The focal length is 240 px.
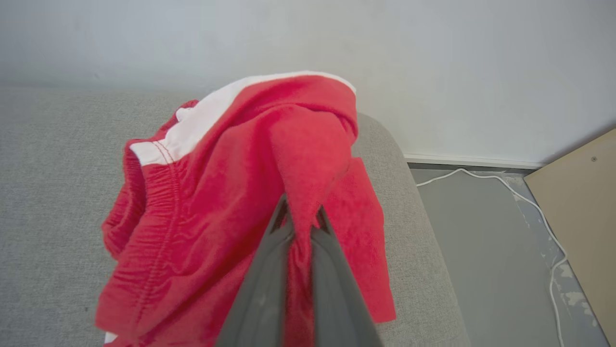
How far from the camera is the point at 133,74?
1.366 feet

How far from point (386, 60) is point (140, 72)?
46.6cm

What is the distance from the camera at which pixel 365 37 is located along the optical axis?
17.24 inches

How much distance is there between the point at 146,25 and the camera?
1.177 feet

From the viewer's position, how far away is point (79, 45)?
363mm

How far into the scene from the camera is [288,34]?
0.41 metres

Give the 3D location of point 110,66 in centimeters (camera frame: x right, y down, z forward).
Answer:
(-34.8, -18.7, 40.1)

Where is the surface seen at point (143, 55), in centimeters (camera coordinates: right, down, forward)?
(-28.5, -20.2, 39.8)

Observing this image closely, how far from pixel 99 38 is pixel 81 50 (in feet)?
0.15

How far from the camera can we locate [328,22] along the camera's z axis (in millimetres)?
408

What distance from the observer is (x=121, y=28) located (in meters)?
0.35

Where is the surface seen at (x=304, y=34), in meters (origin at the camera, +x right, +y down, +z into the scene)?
(-0.008, -0.245, 0.419)

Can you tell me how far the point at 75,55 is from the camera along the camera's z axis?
1.226 feet

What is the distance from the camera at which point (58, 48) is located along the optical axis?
0.36 m
